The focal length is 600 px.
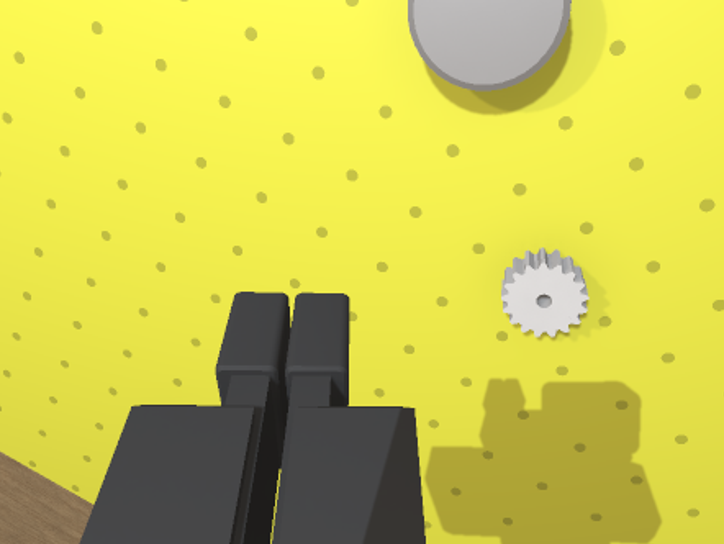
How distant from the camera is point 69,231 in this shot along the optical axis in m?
0.48

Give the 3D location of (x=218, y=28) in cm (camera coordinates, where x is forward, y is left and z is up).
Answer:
(37.5, 9.2, 15.6)

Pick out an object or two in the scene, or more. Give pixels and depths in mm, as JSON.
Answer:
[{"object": "can", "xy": [488, 4], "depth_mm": 300}, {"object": "gear", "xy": [544, 292], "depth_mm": 378}]

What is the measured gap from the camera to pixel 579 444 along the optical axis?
0.45 meters

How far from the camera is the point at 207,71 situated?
0.39 meters

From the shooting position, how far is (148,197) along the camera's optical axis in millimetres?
445

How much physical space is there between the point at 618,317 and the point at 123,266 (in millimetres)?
372

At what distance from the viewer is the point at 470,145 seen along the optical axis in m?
0.37

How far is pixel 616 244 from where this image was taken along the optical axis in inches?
14.82

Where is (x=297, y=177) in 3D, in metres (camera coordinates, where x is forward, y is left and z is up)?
(0.409, 0.044, 0.066)

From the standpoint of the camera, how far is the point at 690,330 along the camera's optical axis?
390 millimetres

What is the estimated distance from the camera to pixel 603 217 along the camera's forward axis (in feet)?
1.22
